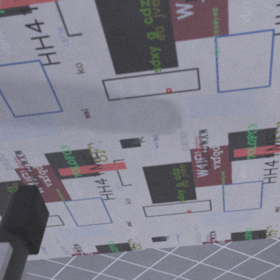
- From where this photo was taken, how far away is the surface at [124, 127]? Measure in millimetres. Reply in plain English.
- The surface at [124, 127] appears at a camera distance of 170 millimetres.
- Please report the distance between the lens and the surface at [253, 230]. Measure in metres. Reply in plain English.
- The surface at [253, 230] has a depth from the camera of 0.229 metres.
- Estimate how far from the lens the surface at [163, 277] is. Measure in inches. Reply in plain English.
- From where the picture was taken, the surface at [163, 277] is about 11.0 inches away.
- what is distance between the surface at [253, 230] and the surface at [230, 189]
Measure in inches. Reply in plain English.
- Between the surface at [253, 230] and the surface at [230, 189], the distance is 1.9 inches.
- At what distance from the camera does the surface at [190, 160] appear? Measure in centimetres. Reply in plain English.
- The camera is separated from the surface at [190, 160] by 18.4 centimetres.
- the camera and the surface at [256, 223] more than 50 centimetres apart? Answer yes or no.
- no
